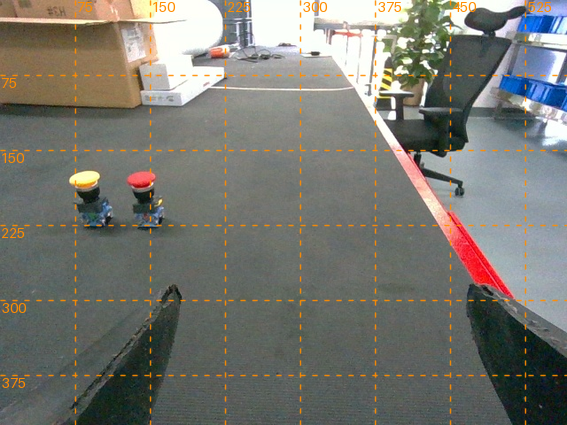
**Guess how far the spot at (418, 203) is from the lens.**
The spot at (418, 203) lies at roughly 61.8 centimetres from the camera.

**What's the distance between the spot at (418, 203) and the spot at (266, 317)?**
A string stretched from the spot at (418, 203) to the spot at (266, 317) would measure 37.1 centimetres.

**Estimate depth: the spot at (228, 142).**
As far as I can tell, the spot at (228, 142) is 87.8 centimetres from the camera.

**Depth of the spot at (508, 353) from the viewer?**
The spot at (508, 353) is at a depth of 8.1 centimetres.

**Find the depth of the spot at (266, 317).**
Looking through the camera, the spot at (266, 317) is about 37.6 centimetres away.

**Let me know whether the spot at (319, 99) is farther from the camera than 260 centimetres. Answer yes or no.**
no

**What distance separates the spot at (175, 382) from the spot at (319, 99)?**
The direct distance between the spot at (175, 382) and the spot at (319, 99) works out to 111.1 centimetres.

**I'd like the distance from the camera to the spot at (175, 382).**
As far as I can tell, the spot at (175, 382) is 31.3 centimetres from the camera.

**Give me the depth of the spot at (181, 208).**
Looking through the camera, the spot at (181, 208) is about 57.6 centimetres away.

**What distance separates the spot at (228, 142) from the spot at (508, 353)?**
In the real scene, the spot at (228, 142) and the spot at (508, 353) are separated by 85.2 centimetres, point to point.

